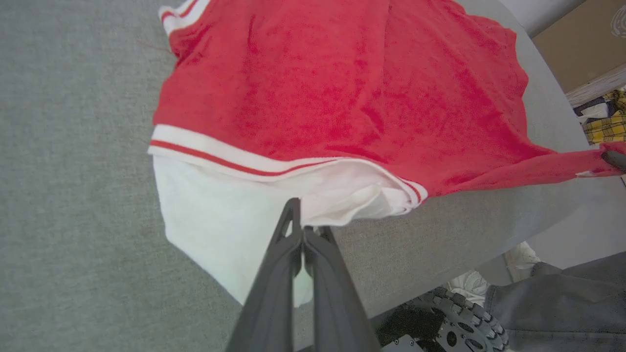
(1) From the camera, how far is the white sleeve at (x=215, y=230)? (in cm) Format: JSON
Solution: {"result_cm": 13.8}
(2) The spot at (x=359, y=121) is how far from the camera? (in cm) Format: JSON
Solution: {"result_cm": 19.5}
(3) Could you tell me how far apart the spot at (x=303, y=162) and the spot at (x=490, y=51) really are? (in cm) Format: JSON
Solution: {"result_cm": 34.7}
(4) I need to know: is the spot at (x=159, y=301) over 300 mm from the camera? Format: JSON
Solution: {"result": false}
